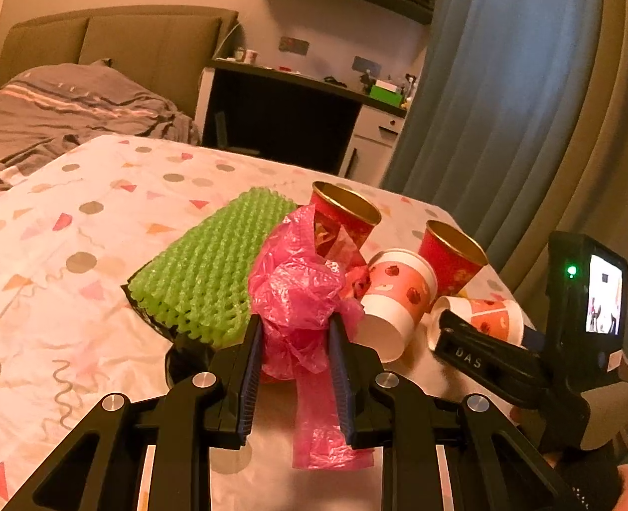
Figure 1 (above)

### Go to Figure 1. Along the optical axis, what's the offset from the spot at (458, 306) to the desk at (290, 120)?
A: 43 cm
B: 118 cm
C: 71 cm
B: 118 cm

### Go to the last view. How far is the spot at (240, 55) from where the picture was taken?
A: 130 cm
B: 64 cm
A: 130 cm

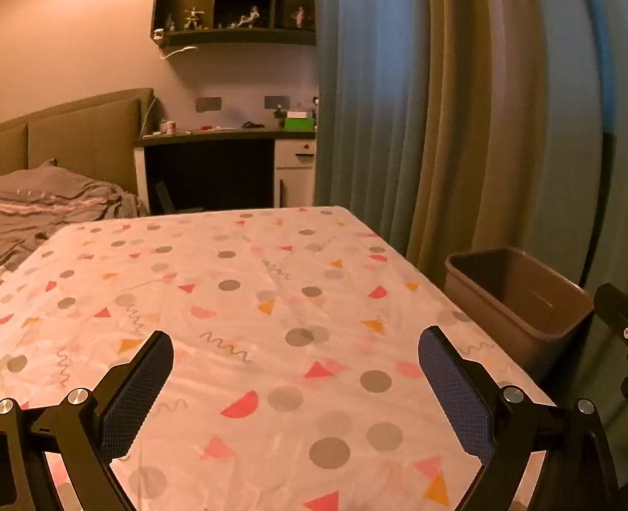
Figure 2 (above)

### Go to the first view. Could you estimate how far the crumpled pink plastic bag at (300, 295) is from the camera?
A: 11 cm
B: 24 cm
A: 11 cm

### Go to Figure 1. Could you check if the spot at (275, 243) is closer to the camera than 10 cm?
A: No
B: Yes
A: No

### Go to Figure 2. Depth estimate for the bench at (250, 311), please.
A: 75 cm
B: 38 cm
B: 38 cm

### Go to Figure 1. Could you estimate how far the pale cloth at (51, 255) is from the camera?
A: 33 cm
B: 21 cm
B: 21 cm

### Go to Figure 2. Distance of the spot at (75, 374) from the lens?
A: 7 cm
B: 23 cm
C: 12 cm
B: 23 cm

